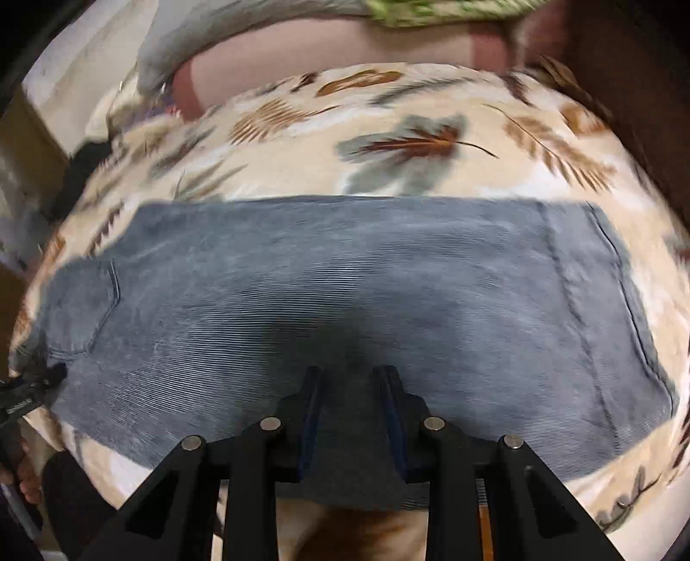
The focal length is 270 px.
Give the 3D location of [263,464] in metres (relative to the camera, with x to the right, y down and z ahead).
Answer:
(-0.023, 0.042, 0.058)

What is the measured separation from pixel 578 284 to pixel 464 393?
9.9 cm

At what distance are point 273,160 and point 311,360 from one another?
221mm

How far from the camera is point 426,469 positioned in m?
0.063

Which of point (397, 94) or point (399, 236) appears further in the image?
point (397, 94)

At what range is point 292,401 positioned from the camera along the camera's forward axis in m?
0.091

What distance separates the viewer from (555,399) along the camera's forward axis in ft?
0.296

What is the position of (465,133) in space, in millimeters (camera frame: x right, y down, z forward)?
(119, -176, 213)

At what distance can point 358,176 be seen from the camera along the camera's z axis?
0.673 feet

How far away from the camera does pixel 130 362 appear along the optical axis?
5.77 inches

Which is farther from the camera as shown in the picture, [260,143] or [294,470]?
[260,143]

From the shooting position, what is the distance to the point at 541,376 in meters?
0.098

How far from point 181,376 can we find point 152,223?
0.583 ft

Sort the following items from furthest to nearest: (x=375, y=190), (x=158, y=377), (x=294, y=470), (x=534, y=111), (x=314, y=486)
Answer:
(x=534, y=111) > (x=375, y=190) > (x=158, y=377) > (x=314, y=486) > (x=294, y=470)

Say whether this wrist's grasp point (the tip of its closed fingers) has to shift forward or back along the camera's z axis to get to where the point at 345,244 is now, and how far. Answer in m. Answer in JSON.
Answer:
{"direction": "forward", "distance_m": 0.025}

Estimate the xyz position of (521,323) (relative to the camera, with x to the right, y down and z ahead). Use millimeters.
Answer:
(85, 9, 111)

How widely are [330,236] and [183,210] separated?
0.546 ft

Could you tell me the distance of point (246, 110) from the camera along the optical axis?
0.347 meters

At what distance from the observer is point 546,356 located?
101 mm

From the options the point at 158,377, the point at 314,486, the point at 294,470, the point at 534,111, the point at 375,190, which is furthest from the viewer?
the point at 534,111

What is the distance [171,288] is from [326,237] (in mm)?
126

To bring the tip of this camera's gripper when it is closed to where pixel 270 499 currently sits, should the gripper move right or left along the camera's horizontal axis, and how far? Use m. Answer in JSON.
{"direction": "left", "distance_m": 0.020}

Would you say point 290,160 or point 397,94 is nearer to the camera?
point 290,160

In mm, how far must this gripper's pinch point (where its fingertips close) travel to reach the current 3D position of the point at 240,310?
74

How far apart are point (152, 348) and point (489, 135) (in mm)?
360

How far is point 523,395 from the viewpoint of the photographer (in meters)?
0.096

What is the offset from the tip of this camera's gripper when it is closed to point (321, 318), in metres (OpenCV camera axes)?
(-0.016, -0.030, 0.005)
